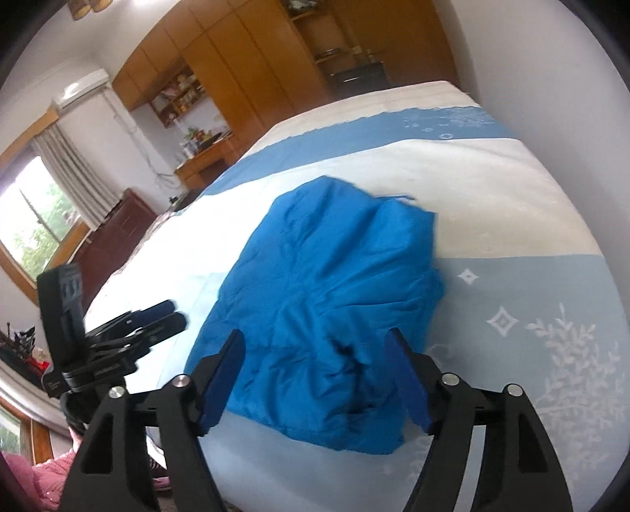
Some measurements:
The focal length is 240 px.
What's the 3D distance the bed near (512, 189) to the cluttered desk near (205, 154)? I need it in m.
2.881 m

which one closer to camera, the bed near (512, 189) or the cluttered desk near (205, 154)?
the bed

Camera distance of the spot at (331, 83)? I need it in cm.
167.1 cm

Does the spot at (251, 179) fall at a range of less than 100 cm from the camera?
yep

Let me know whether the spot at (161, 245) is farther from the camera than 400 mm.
yep

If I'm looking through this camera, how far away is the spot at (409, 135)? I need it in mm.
480 mm

